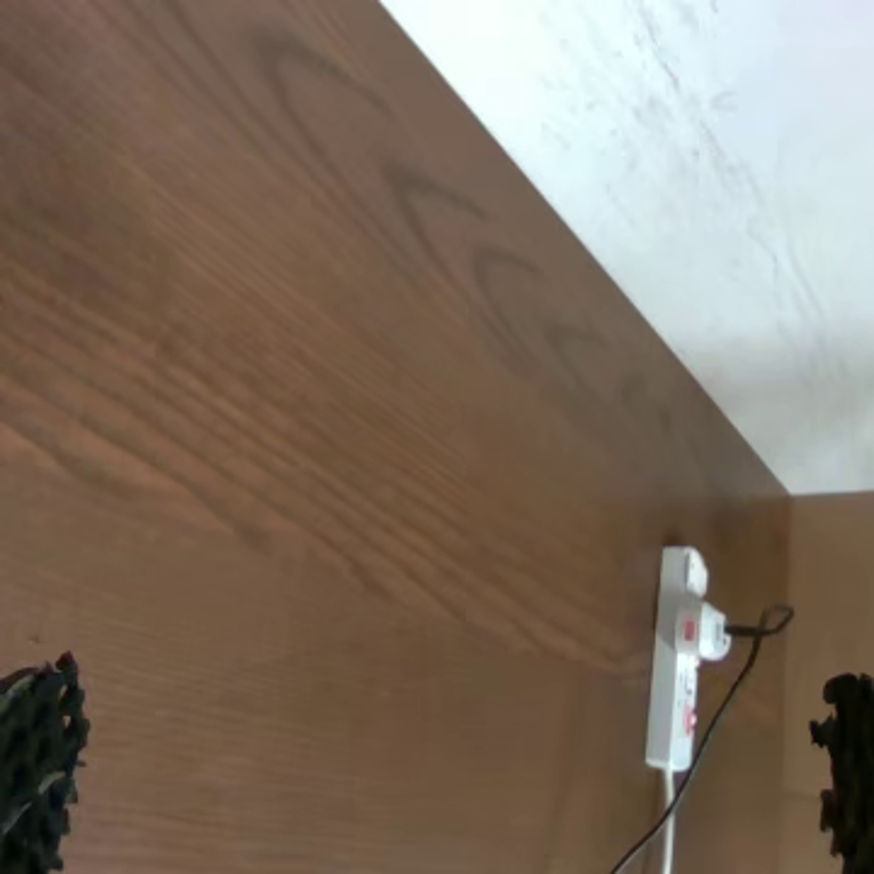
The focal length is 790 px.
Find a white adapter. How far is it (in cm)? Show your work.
Location: (690, 622)
Opposite edges: (682, 769), (699, 551)
Apparent size = sqrt((699 - 682)**2 + (769 - 551)**2) = 219 px
Real size ~ 20.4 cm
Distance = focal length * real size / apparent size = 790 * 20.4 / 219 = 73.6 cm
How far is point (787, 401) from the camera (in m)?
0.919
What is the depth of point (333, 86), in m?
0.462
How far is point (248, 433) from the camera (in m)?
0.393
